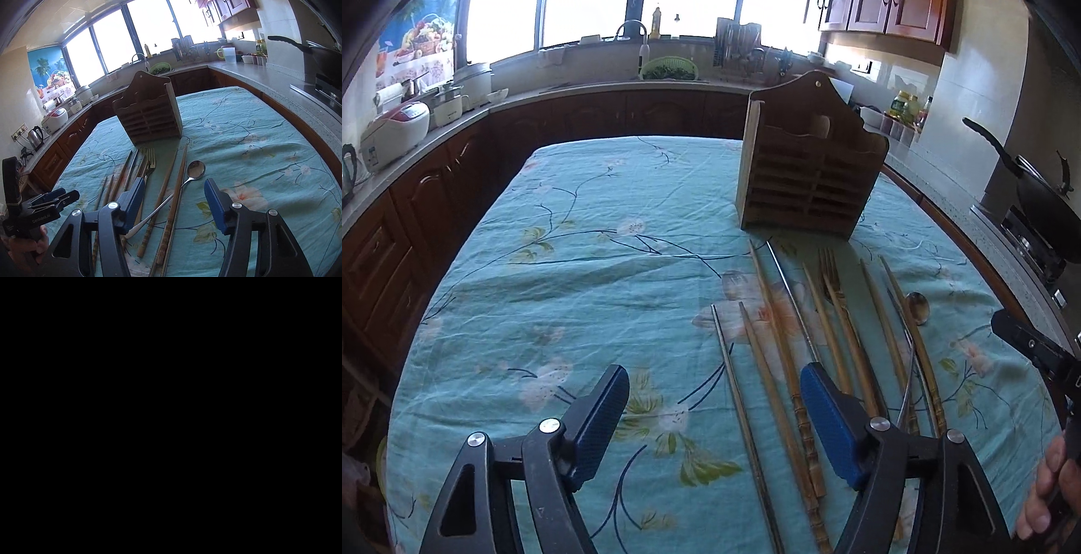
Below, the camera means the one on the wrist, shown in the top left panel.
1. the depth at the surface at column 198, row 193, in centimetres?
19.8 cm
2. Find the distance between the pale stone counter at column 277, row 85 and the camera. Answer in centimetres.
33.2 cm
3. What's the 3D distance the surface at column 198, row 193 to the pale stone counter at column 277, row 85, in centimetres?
47.9 cm
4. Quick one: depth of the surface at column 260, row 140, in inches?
9.5 in
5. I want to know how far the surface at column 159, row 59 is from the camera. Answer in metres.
1.500 m
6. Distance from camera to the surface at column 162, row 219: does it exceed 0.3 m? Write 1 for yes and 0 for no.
0
